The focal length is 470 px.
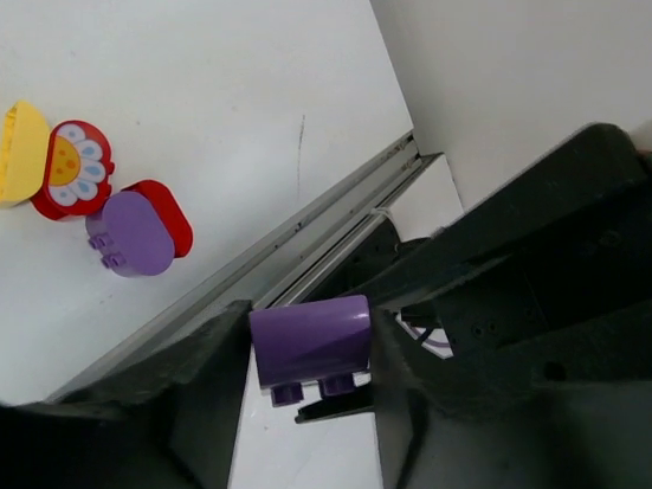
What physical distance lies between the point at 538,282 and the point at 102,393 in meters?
0.138

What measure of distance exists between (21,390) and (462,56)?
62.6 centimetres

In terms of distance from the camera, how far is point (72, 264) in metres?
0.321

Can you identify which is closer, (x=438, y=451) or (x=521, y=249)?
(x=438, y=451)

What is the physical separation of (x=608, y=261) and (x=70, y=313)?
0.320m

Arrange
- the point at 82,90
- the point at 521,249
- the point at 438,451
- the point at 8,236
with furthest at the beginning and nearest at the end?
the point at 82,90
the point at 8,236
the point at 521,249
the point at 438,451

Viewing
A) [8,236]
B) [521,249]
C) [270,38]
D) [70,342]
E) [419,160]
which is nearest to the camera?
[521,249]

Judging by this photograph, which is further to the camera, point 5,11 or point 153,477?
point 5,11

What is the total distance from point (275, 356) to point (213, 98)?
0.343 meters

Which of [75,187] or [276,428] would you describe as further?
[276,428]

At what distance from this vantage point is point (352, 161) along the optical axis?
22.39 inches

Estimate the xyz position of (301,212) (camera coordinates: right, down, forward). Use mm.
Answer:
(-27, -34, 500)

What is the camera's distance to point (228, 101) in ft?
1.435

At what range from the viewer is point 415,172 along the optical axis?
0.699 metres

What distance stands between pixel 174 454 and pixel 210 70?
404 mm

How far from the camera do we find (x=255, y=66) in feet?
1.527

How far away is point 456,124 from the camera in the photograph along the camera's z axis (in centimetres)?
69.6

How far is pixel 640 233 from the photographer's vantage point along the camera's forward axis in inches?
5.24

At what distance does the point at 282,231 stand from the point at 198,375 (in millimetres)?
388

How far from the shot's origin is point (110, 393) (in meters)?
0.075

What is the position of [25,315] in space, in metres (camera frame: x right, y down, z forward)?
(-0.195, 0.046, 0.297)

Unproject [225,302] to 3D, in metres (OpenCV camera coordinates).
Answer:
(-0.092, 0.053, 0.426)

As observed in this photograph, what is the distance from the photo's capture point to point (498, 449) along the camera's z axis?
46mm
